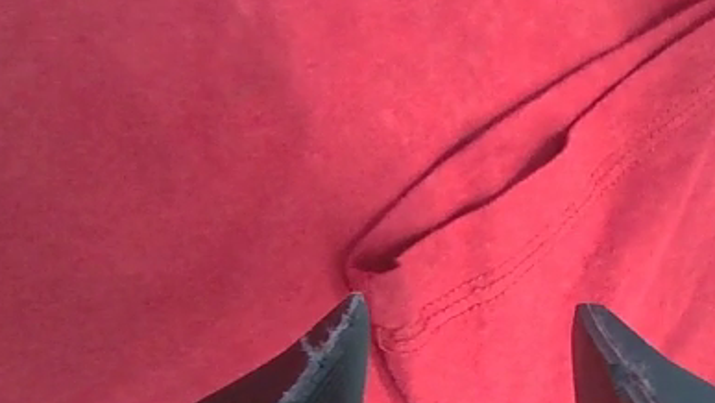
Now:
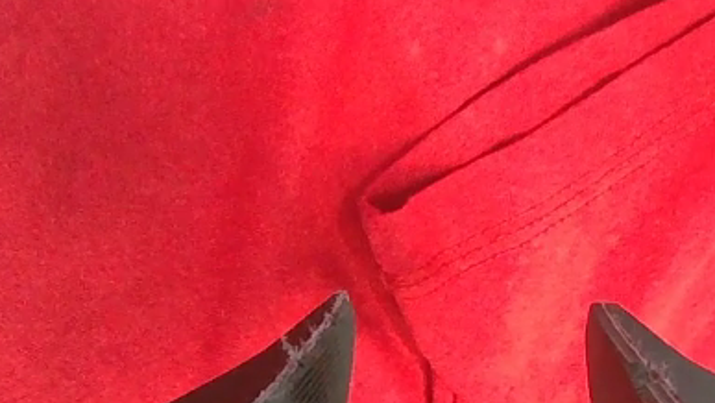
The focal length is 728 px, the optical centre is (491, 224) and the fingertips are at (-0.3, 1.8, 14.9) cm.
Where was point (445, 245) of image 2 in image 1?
[427, 301]
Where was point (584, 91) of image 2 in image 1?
[533, 151]
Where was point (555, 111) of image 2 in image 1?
[518, 170]
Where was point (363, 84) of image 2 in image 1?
[338, 153]
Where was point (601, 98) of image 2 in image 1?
[553, 156]
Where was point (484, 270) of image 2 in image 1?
[463, 321]
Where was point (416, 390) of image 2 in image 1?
out of view
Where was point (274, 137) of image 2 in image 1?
[255, 210]
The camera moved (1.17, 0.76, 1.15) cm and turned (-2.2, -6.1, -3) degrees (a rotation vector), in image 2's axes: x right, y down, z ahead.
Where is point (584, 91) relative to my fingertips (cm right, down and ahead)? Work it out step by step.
Match in image 1: (533, 151)
Lens distortion: small
Without the rotation = (533, 151) rotated by (2.2, 6.1, 3) degrees = (616, 126)
Disparity in y = 126 - 91 = 35 px
Pixels from centre = 126 - 224 = -98 px
Depth = (focal length · move down - pixels from centre · move ahead) / disparity = (728 · 0.76 - (-98) · 1.15) / 35 = (553.28 - (-112.7)) / 35 = 665.98 / 35 = 19.0 cm
Right of the camera = (x - centre x) · depth / focal length = (584 - 491) · 19.0 / 728 = 2.4 cm
Down from the camera = (y - centre y) · depth / focal length = (91 - 224) · 19.0 / 728 = -3.5 cm
From the fingertips = (right, down, depth) - fingertips = (2.4, -3.5, 19.0) - (-0.3, 1.8, 14.9) = (2.7, -5.3, 4.1) cm
Between the fingers? no
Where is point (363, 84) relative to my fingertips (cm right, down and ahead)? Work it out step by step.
Match in image 1: (338, 153)
Lens distortion: small
Without the rotation = (338, 153) rotated by (2.2, 6.1, 3) degrees = (421, 120)
Disparity in x = 421 - 363 = 58 px
Pixels from centre = 421 - 491 = -70 px
Depth = (focal length · move right - pixels from centre · move ahead) / disparity = (728 · 1.17 - (-70) · 1.15) / 58 = (851.76 - (-80.5)) / 58 = 932.26 / 58 = 16.1 cm
Right of the camera = (x - centre x) · depth / focal length = (363 - 491) · 16.1 / 728 = -2.8 cm
Down from the camera = (y - centre y) · depth / focal length = (84 - 224) · 16.1 / 728 = -3.1 cm
From the fingertips = (right, down, depth) - fingertips = (-2.8, -3.1, 16.1) - (-0.3, 1.8, 14.9) = (-2.5, -4.9, 1.2) cm
Between the fingers? no
